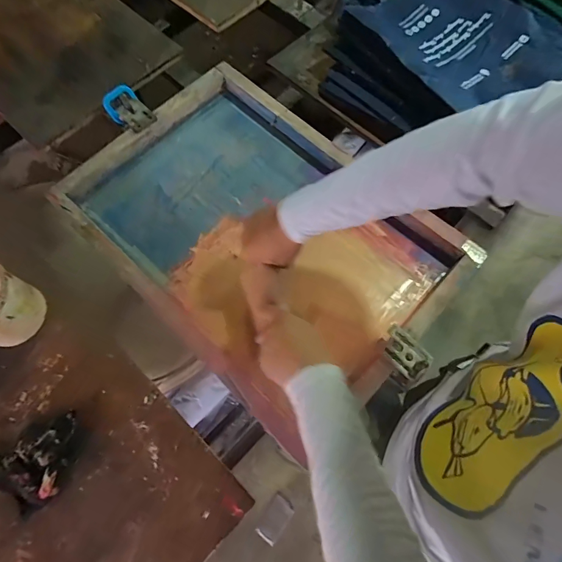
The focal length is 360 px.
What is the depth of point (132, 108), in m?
0.71
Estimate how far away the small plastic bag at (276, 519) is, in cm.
124.8
